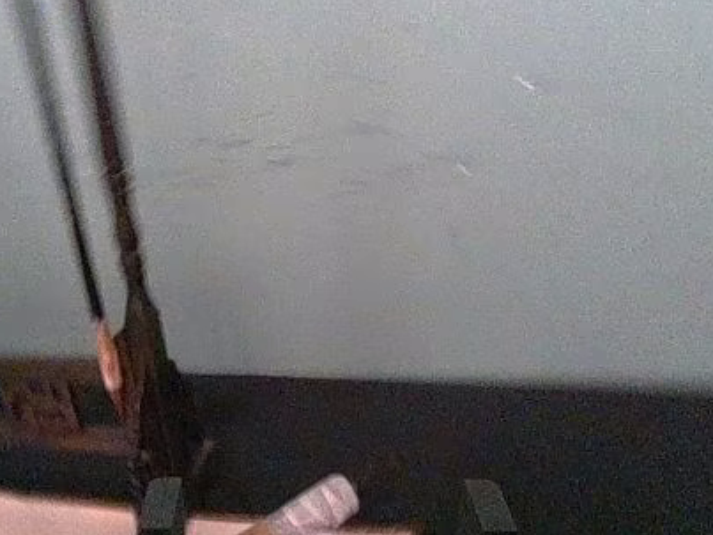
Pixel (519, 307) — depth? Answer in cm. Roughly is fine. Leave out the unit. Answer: 49
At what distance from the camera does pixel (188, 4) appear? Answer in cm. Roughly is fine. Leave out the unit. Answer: 44
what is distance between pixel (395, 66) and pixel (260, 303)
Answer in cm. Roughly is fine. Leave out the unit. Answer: 20
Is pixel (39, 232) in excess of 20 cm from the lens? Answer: Yes
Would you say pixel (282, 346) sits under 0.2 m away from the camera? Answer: No
